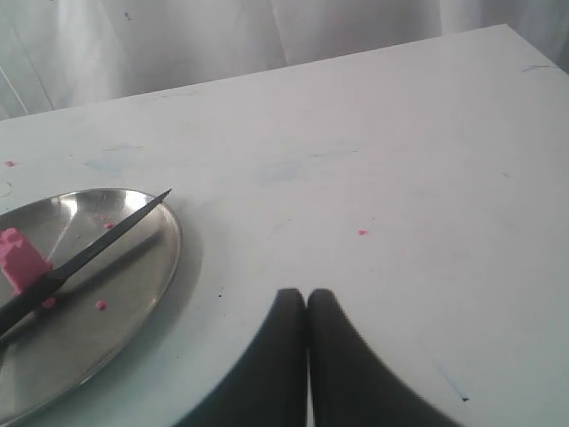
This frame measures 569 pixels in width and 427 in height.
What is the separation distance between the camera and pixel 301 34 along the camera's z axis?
71.4 cm

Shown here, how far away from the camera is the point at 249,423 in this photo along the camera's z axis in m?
0.066

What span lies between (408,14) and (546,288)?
49.3 centimetres

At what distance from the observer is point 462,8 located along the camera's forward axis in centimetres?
68.5

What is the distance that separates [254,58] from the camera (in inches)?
29.18

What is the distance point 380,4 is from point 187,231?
446mm

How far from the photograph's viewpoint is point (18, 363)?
35.7cm

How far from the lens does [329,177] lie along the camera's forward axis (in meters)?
0.482

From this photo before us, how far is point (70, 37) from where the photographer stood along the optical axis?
0.734 metres

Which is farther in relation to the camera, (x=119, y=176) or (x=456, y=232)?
(x=119, y=176)

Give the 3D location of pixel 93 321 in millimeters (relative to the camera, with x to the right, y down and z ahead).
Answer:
(-143, 81, 378)

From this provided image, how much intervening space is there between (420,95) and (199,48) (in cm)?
34.3

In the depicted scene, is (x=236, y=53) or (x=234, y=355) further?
(x=236, y=53)

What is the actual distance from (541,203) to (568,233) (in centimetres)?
3.9

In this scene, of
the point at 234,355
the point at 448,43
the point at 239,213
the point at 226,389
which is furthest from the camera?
the point at 448,43

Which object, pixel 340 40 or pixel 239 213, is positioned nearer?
pixel 239 213

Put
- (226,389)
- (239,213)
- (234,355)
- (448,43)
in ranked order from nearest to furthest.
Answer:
1. (226,389)
2. (234,355)
3. (239,213)
4. (448,43)

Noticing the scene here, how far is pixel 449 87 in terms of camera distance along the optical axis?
589 millimetres

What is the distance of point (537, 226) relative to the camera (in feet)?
1.229

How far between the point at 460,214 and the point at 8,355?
1.173ft

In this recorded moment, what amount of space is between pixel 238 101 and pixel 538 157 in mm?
391

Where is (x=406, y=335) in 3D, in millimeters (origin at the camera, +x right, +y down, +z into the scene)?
(78, 78, 319)

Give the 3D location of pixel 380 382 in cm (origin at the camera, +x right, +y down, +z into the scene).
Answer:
(1.4, 2.5, 7.5)
